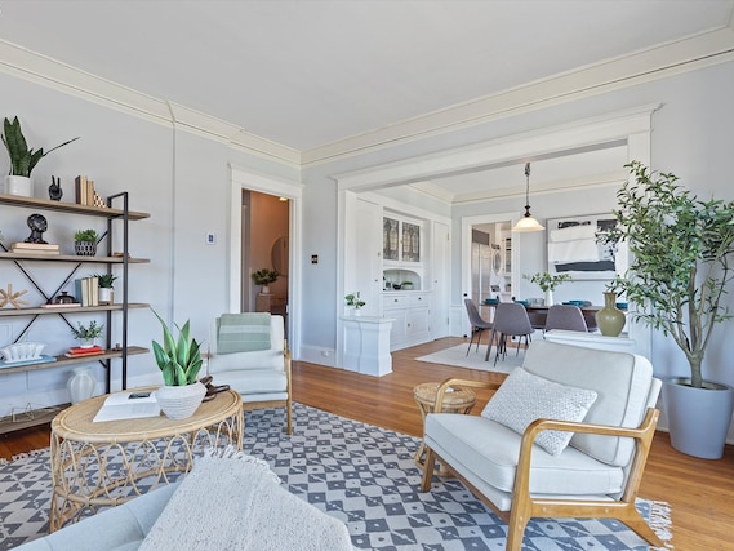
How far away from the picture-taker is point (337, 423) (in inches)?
117

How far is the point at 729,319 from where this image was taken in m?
2.65

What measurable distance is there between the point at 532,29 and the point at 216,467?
126 inches

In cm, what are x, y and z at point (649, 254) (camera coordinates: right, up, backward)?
(191, 14, -265)

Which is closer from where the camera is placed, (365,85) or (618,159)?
(365,85)

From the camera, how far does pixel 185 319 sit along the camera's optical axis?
397 centimetres

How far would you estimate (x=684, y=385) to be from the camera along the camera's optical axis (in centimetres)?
263

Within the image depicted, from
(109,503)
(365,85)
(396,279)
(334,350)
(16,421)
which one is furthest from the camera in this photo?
(396,279)

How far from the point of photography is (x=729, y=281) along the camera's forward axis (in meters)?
2.75

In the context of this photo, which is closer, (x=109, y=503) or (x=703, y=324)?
(x=109, y=503)

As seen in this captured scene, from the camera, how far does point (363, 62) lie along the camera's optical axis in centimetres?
309

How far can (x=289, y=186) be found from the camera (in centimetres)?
510

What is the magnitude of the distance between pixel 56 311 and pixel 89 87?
1976mm

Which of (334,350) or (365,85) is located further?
(334,350)

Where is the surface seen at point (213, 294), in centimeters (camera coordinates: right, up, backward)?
(-173, -22, -423)

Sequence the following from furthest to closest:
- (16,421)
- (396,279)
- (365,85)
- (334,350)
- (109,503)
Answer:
(396,279) > (334,350) > (365,85) > (16,421) > (109,503)

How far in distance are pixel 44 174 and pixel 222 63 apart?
1.73 metres

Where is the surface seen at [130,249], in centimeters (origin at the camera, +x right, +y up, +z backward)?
(-227, 25, -359)

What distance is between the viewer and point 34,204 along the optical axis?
2854 millimetres

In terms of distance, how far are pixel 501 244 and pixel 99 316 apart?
689 centimetres

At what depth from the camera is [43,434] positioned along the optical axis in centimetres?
271

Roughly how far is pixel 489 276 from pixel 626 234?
5097 mm

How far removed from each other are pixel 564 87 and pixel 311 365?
13.3ft
